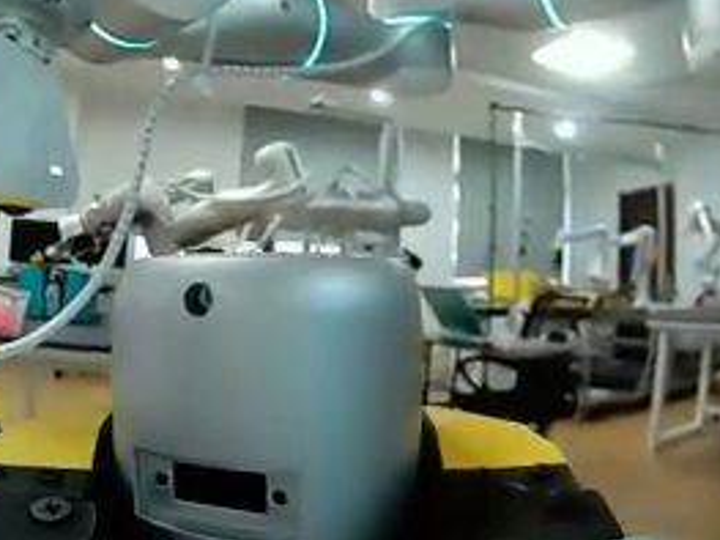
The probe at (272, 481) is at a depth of 8 cm.
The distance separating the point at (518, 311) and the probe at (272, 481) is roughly 456 cm.
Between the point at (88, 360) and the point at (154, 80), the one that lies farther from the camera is the point at (154, 80).
